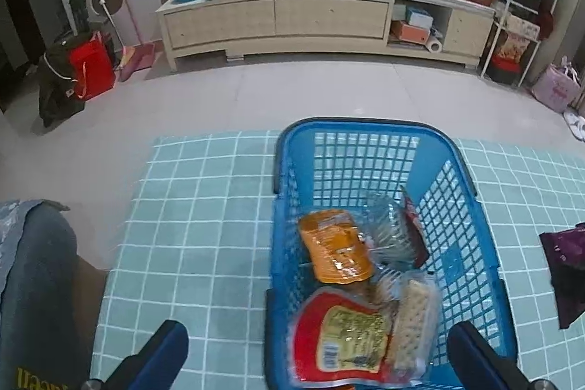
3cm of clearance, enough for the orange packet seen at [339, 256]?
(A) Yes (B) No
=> B
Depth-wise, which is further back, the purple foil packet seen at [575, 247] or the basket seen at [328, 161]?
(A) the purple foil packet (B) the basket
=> B
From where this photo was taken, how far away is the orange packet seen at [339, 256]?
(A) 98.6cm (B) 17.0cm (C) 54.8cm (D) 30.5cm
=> D
